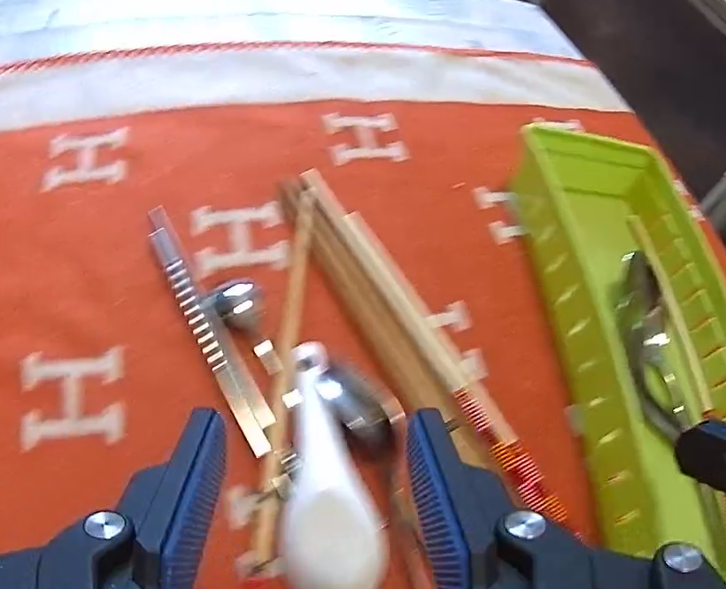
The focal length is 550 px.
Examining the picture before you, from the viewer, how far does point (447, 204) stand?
12.79 inches

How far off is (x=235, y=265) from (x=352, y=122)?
0.456 ft

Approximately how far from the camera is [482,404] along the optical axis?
10.04 inches

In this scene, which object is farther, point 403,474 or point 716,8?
point 716,8

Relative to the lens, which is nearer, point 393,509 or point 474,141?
point 393,509

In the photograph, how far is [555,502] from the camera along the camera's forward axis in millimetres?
235

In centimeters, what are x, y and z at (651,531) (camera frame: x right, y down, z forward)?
(12.7, 10.3, 19.7)

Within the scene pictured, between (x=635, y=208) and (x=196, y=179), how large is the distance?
0.996 ft

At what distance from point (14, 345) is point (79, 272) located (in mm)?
50

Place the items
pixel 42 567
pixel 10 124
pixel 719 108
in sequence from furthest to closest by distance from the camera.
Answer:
pixel 719 108 > pixel 10 124 > pixel 42 567

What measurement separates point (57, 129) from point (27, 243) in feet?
0.296

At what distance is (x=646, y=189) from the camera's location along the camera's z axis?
1.153 ft

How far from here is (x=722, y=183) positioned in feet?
2.189

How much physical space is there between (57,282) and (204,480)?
0.626 ft

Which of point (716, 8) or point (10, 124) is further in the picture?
point (716, 8)

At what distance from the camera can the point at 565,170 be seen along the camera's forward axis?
1.129 ft

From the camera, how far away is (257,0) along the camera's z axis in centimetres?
41.9

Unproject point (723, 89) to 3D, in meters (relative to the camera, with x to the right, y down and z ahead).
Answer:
(0.539, -0.291, 0.629)

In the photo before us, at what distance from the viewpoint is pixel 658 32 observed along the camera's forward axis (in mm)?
712

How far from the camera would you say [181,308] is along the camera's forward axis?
9.71 inches

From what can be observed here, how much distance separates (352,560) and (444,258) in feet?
0.561

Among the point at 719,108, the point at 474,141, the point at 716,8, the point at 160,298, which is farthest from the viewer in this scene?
the point at 719,108

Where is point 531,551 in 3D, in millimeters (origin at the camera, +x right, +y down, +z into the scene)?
(26, 39, 73)
